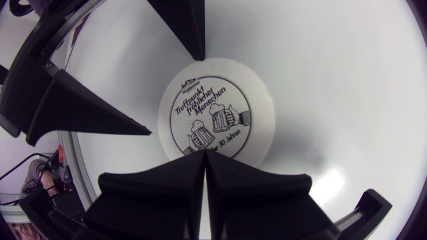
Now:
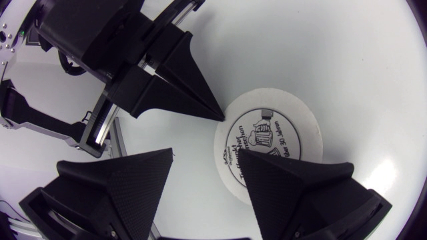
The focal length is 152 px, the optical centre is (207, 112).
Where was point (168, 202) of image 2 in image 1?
hidden
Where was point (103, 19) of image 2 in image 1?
moved
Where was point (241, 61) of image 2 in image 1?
[245, 20]
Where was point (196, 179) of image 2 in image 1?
[160, 149]
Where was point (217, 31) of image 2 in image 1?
out of view
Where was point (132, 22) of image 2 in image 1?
out of view
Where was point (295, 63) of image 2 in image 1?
[304, 36]
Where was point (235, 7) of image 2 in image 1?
out of view
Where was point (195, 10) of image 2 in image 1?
out of view
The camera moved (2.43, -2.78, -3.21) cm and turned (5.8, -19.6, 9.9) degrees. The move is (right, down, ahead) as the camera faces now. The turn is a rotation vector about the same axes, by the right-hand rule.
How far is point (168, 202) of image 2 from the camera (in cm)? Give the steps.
Match in image 1: hidden, so can't triangulate
Depth by eye: about 21.5 cm
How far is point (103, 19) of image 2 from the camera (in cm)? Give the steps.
Match in image 1: it moved, so can't triangulate
Depth by eye: about 3.7 cm
